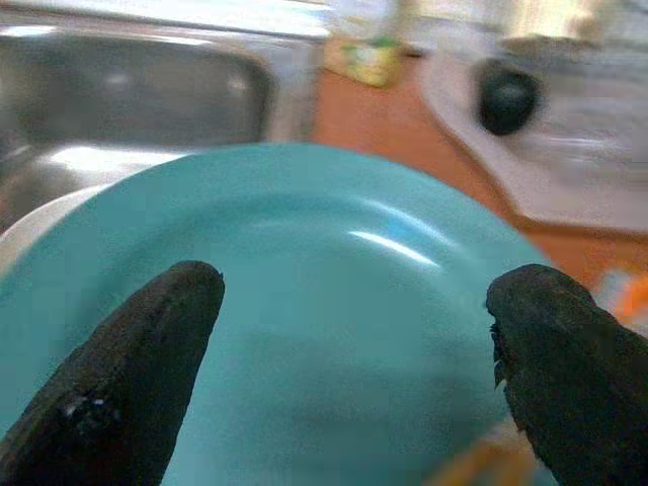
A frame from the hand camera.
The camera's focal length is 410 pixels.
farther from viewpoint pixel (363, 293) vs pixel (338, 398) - Pixel (363, 293)
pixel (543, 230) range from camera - 257mm
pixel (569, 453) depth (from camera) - 72mm
